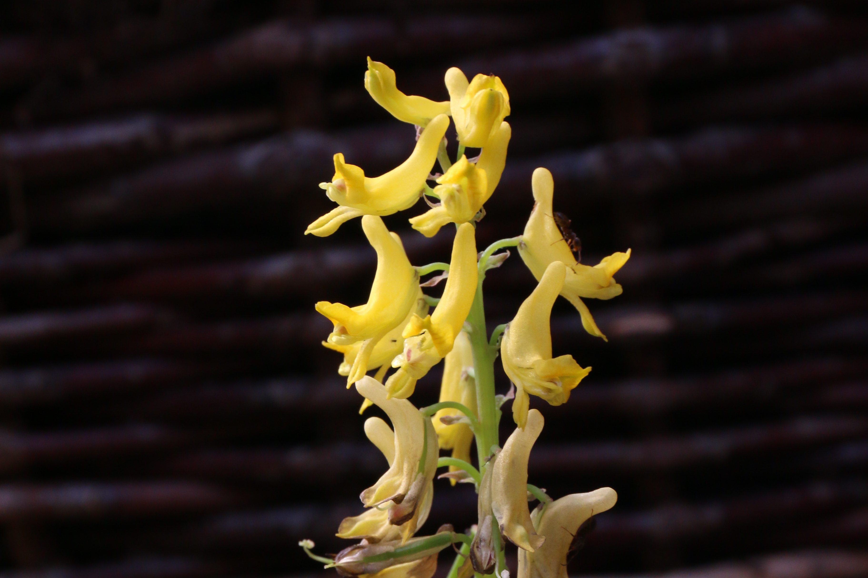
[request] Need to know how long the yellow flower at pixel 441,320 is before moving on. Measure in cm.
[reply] ~1.7cm.
